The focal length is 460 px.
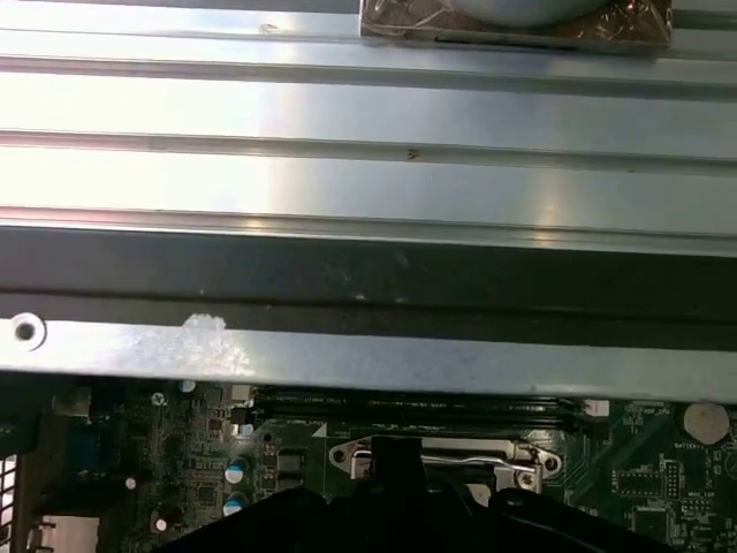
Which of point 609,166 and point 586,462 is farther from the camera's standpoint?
point 609,166

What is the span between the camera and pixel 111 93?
0.774 feet

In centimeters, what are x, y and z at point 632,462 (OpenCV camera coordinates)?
(11.9, 8.1, 20.2)

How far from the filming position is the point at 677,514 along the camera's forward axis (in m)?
0.201

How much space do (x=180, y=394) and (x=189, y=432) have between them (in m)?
0.017

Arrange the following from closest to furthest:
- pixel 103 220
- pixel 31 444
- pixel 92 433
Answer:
pixel 31 444
pixel 92 433
pixel 103 220

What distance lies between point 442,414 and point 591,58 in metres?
0.201

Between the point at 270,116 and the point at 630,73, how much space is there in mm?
193

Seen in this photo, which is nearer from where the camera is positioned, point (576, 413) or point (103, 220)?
point (576, 413)

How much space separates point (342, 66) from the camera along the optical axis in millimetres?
240

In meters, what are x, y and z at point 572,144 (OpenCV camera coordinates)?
(0.108, -0.072, 0.238)

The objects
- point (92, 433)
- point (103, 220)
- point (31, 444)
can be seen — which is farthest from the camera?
point (103, 220)

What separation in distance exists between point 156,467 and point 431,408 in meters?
0.125

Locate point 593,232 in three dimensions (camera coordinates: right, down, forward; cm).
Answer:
(11.8, -2.6, 23.5)

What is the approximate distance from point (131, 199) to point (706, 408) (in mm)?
287

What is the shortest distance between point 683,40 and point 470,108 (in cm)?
12.0

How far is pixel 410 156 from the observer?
0.243m

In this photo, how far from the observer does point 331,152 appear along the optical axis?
240mm

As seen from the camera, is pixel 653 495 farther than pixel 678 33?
No

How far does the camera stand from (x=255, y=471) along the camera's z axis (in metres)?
0.201

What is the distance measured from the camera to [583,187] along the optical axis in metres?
0.237

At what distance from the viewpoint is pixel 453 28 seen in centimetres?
23.1

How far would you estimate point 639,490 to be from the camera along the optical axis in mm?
201
